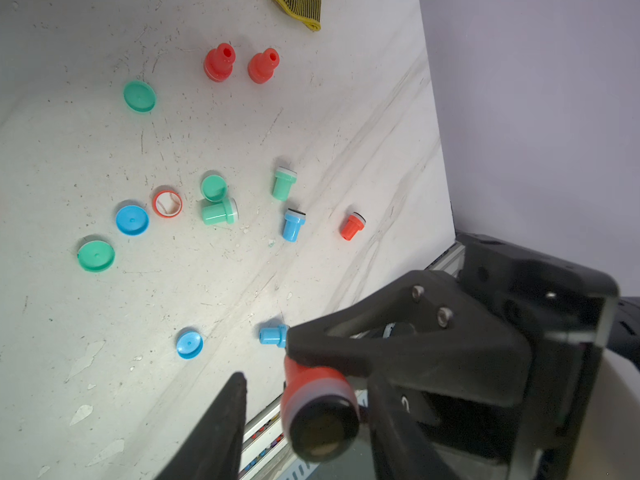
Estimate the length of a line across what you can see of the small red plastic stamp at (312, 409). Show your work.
Actual size ≈ 2.6 cm
Edges: (280, 407), (359, 414)
Size in the image = √((359 − 280)² + (414 − 407)²) = 79 px
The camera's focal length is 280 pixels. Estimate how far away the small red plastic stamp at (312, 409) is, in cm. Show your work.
Depth = focal length × actual size / size in the image = 280 × 2.6 / 79 = 9.2 cm
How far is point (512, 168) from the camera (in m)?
0.523
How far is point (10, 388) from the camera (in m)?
0.221
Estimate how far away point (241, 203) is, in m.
0.321
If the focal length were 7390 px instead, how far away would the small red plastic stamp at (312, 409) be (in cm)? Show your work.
Depth = focal length × actual size / size in the image = 7390 × 2.6 / 79 = 243.2 cm
